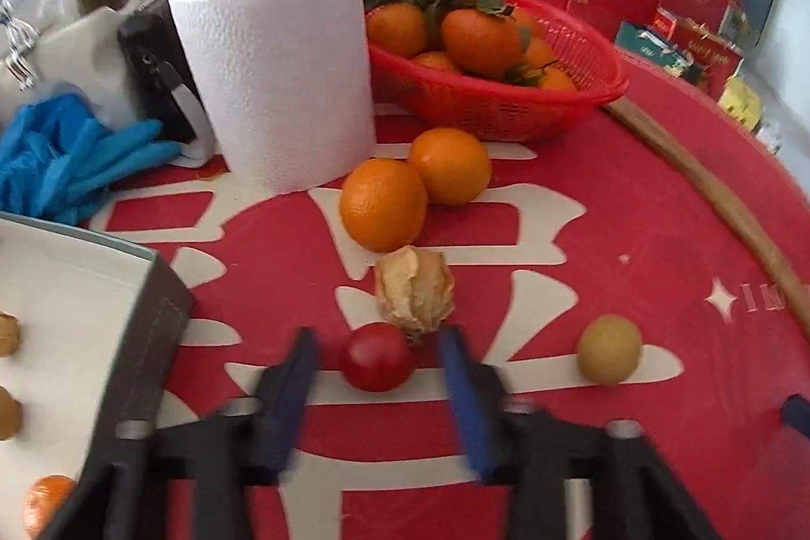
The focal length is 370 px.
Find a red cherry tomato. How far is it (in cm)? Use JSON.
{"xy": [376, 357], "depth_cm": 10.6}
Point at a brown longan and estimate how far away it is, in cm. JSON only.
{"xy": [608, 349], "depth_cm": 10.1}
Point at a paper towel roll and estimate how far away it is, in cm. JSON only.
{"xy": [280, 72], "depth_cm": 12.0}
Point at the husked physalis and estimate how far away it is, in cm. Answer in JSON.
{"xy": [415, 290], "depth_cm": 11.3}
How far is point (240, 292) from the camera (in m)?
0.14
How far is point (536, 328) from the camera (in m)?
0.13
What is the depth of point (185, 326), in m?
0.13
